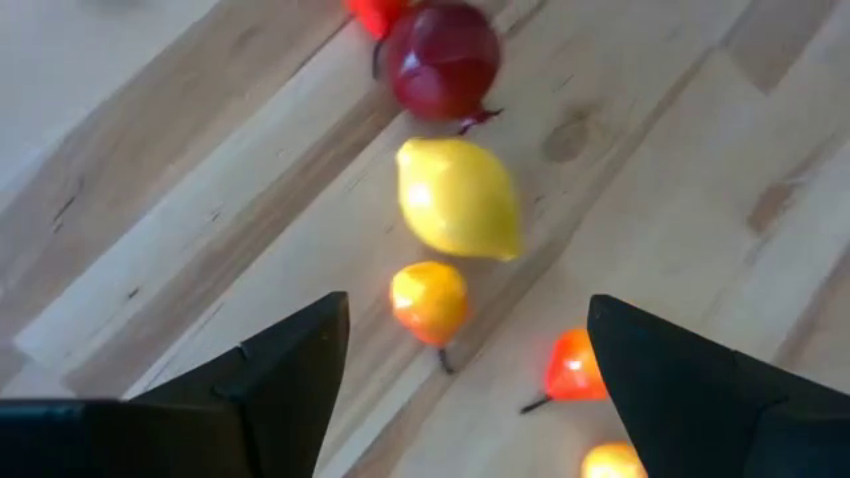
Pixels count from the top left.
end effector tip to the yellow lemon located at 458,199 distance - 6.1 centimetres.
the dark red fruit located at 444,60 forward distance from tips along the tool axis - 7.3 centimetres.
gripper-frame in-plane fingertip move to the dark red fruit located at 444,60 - Left: 0.4 centimetres, then up: 6.4 centimetres.
